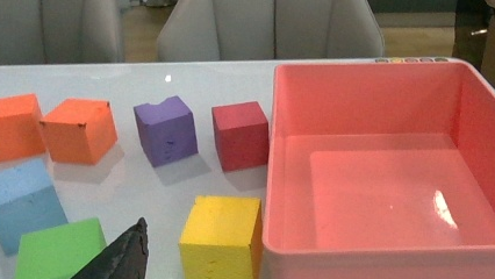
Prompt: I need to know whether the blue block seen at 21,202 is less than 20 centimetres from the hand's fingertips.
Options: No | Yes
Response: No

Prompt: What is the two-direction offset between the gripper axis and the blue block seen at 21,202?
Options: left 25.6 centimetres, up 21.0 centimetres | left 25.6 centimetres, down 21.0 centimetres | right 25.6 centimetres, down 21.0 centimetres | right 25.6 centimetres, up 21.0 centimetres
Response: left 25.6 centimetres, down 21.0 centimetres

